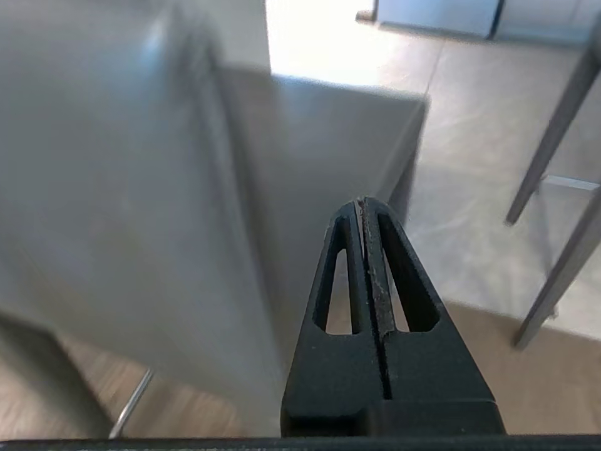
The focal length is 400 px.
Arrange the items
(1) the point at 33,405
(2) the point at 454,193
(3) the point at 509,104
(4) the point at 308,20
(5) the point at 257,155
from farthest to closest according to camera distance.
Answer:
1. (4) the point at 308,20
2. (3) the point at 509,104
3. (2) the point at 454,193
4. (1) the point at 33,405
5. (5) the point at 257,155

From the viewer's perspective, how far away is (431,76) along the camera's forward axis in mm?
1805

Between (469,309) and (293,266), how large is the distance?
783 mm

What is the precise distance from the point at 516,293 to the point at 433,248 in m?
0.239

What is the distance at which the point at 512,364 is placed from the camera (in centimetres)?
85.3

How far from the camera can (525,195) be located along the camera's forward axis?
106.5cm

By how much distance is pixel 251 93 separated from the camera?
51.5cm

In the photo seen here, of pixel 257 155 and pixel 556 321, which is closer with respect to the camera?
pixel 257 155

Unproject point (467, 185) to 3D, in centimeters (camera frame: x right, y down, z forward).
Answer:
(54.8, -13.0, 127.6)

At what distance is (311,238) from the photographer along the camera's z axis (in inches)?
13.36

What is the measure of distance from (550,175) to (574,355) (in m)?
0.661

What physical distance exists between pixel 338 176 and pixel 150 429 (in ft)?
2.283

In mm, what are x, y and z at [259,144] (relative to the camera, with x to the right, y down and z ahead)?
(-42, -87, 436)

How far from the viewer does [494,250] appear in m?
1.083

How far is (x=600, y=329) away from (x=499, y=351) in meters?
0.263

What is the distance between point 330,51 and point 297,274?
6.462 feet

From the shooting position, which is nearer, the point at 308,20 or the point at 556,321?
the point at 556,321

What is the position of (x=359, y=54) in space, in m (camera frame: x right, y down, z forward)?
(0.302, -0.862, 2.008)

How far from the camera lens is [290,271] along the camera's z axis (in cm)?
31.5

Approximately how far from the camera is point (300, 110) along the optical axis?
0.483 metres

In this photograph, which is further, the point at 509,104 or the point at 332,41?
the point at 332,41

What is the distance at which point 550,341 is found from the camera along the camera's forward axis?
883mm

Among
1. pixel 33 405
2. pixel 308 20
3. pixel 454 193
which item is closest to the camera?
pixel 33 405
